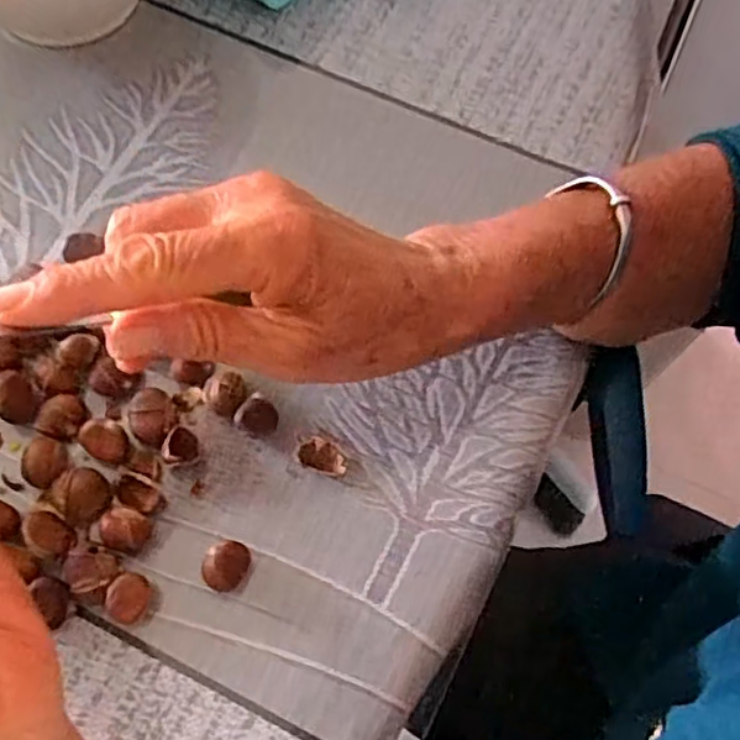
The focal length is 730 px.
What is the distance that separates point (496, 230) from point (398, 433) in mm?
99

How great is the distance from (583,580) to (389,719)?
22.4 centimetres

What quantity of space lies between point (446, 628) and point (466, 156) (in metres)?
0.249

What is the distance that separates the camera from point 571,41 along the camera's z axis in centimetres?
44.4

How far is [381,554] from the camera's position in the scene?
12.50 inches

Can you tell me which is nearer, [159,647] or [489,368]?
[159,647]

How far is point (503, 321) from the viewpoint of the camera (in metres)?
0.298

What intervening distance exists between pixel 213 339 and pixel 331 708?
0.160m

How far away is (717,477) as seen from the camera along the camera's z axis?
106.8 cm

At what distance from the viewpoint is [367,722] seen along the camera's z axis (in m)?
0.287

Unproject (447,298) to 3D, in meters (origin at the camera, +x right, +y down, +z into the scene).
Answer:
(0.028, -0.024, 0.279)

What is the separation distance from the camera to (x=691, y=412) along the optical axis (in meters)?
1.048

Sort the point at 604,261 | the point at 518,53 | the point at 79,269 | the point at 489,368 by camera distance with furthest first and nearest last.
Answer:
1. the point at 518,53
2. the point at 489,368
3. the point at 604,261
4. the point at 79,269

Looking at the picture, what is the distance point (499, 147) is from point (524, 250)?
132mm

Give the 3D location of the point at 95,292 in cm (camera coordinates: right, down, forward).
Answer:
(-8.3, -2.2, 22.1)

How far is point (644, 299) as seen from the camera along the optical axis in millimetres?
349

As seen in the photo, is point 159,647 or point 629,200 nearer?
point 159,647

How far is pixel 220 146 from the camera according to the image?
0.406 m

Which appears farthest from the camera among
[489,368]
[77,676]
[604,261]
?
[489,368]

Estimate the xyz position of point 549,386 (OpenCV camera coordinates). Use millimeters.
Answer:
(84, 10, 356)

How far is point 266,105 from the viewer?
420mm

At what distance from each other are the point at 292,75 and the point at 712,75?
1.068 ft

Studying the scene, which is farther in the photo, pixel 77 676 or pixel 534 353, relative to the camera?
pixel 534 353
